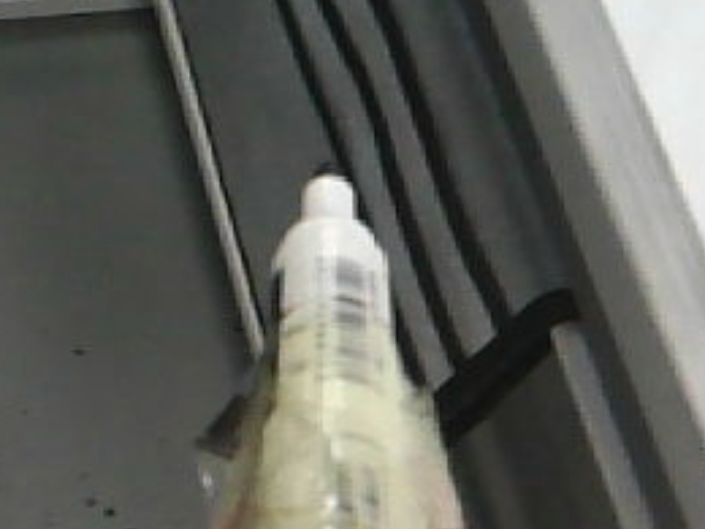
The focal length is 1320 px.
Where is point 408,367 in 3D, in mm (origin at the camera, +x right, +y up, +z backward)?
(22, -40, -519)

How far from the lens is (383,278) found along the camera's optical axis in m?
0.160

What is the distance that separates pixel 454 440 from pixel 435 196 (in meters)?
0.110

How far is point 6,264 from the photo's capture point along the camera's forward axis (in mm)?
1184

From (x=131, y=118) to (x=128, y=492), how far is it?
369 mm

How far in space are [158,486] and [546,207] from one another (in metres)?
0.735

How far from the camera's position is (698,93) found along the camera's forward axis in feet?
1.118

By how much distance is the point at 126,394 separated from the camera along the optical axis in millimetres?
1152

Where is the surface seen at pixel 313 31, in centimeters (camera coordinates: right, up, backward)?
(-1.8, 10.4, -59.2)

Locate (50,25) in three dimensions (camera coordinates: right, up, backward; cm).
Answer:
(-29.4, 23.2, -129.5)

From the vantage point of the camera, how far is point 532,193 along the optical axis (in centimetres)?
45.8

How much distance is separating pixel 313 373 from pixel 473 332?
1.184 feet

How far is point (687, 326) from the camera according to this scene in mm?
331

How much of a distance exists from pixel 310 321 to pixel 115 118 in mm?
1155

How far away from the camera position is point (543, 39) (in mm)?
368

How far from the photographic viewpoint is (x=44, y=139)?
1.245 metres

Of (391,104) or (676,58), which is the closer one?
(676,58)

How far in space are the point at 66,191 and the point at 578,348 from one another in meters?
0.854

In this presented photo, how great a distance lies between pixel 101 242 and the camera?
47.70 inches
